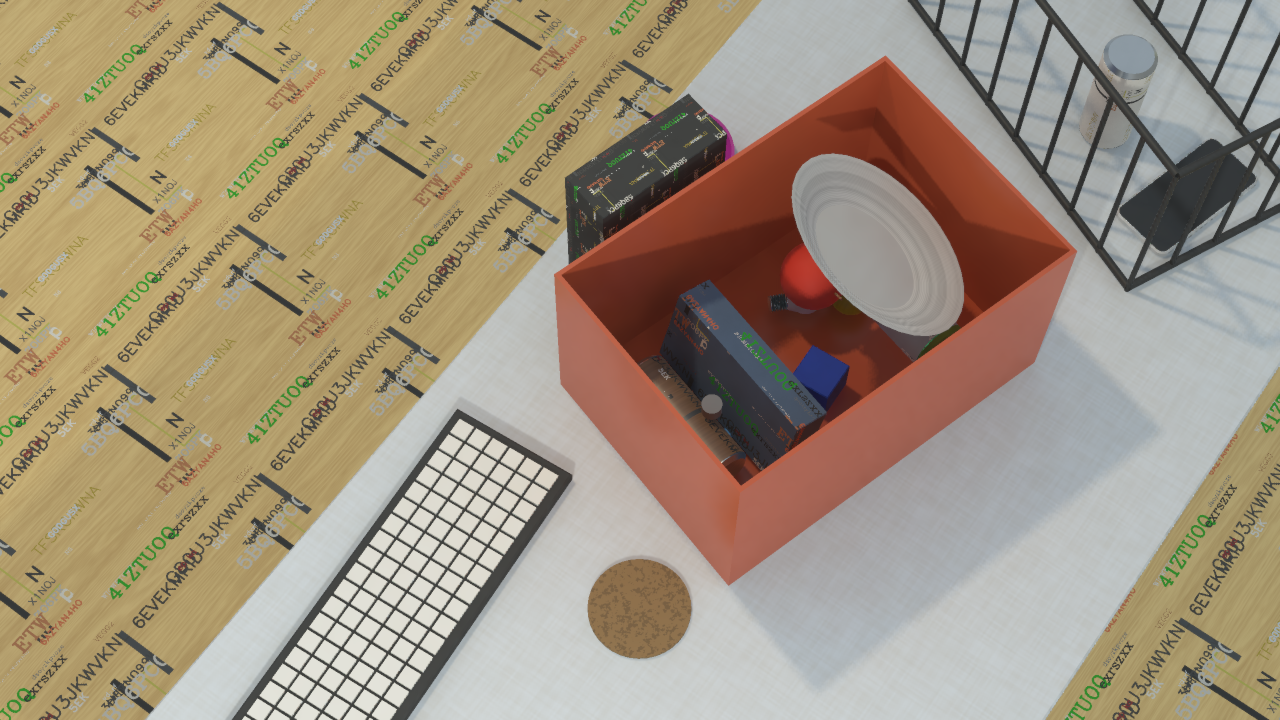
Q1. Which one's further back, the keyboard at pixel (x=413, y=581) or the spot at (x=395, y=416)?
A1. the spot at (x=395, y=416)

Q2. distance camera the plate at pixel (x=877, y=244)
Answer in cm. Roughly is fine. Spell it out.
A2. one hundred ninety-six centimetres

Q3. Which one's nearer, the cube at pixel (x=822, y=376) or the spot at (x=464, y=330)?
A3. the cube at pixel (x=822, y=376)

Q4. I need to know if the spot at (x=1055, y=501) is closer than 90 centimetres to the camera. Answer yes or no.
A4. no

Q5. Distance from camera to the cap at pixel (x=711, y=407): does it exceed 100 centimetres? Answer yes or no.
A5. yes

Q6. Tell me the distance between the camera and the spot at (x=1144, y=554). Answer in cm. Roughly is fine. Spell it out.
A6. two hundred centimetres

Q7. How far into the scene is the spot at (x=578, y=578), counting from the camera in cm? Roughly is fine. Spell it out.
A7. one hundred ninety-nine centimetres

